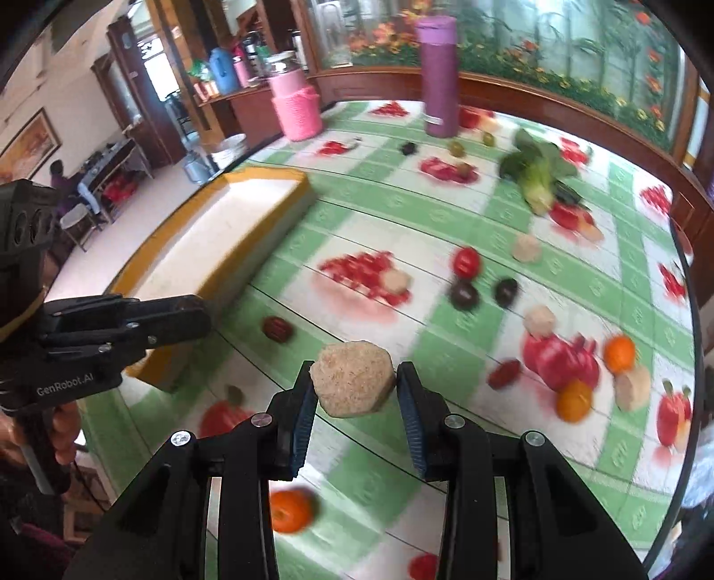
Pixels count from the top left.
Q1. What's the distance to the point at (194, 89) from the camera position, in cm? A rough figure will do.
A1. Estimated at 136 centimetres.

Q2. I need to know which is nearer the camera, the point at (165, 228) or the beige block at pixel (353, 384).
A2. the beige block at pixel (353, 384)

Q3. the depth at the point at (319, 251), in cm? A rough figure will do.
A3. About 28 centimetres from the camera.

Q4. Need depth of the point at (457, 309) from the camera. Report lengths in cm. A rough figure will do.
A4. Roughly 22 centimetres from the viewpoint.

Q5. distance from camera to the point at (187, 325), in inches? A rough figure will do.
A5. Somewhere near 5 inches.

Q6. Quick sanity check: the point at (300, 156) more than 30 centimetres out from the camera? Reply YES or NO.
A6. YES

